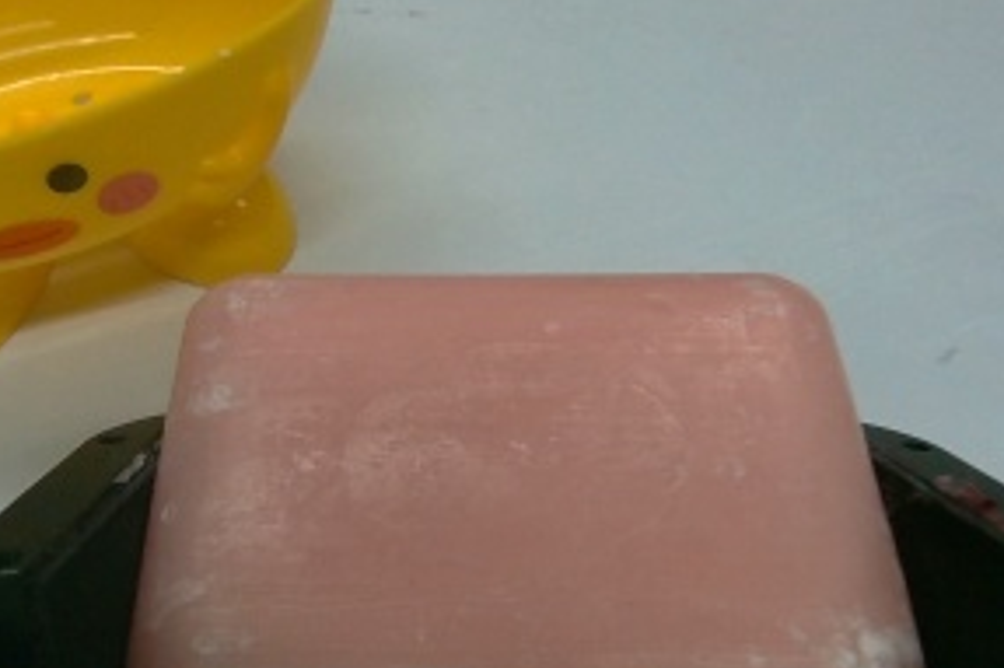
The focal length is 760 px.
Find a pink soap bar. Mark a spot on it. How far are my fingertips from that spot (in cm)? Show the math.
Where the fingertips would meet: at (488, 463), depth ≈ 11.4 cm
Pink soap bar: at (522, 540), depth ≈ 7.0 cm
Forward = object depth - fingertip depth = 7.0 - 11.4 = -4.4 cm
Right of the fingertips ≈ 0.0 cm
Down from the fingertips ≈ 0.4 cm
Straight-line distance = √(forward² + right² + down²) = √((-4.4)² + 0.0² + 0.4²) = 4.4 cm
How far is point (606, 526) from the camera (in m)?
0.071
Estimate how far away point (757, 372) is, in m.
0.077
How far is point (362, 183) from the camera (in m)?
0.176
